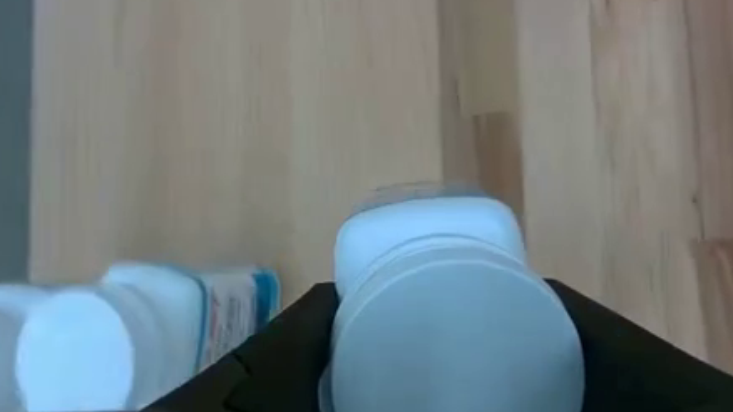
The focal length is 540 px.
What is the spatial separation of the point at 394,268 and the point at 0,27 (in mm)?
1708

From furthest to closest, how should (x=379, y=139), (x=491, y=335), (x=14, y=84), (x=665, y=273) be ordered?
(x=14, y=84) > (x=665, y=273) > (x=379, y=139) > (x=491, y=335)

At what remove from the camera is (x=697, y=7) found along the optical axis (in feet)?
1.037

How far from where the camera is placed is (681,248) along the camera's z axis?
31.0 centimetres

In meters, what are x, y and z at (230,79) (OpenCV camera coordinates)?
(-0.058, -0.053, 0.232)

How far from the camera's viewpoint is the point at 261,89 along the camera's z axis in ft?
0.745

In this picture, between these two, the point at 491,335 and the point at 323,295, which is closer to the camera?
the point at 491,335

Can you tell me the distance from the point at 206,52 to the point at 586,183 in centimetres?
22.9

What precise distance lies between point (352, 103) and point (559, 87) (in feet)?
0.583

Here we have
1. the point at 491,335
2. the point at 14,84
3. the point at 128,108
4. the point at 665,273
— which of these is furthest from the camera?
the point at 14,84

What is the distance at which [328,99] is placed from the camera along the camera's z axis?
0.218 m

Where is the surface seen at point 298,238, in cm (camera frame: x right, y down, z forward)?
(-2.7, 1.3, 21.9)

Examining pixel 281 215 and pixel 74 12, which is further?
pixel 74 12

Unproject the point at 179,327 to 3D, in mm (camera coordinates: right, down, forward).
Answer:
(-55, 36, 160)

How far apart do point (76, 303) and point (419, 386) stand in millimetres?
111

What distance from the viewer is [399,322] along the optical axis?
0.080 metres

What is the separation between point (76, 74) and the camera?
256 millimetres

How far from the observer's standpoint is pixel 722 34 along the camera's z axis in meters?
0.311

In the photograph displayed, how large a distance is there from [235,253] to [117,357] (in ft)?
0.283

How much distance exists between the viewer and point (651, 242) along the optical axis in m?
0.315

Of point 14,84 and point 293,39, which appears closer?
point 293,39

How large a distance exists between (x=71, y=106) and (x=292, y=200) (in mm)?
122

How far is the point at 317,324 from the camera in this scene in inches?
3.39
